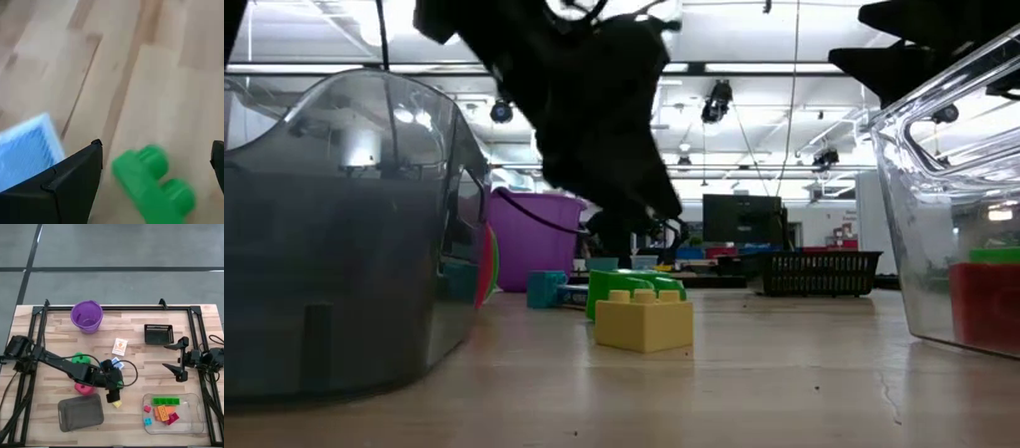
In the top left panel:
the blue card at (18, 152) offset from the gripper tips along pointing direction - 4.2 cm
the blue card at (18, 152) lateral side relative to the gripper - left
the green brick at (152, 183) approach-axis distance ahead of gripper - 1.7 cm
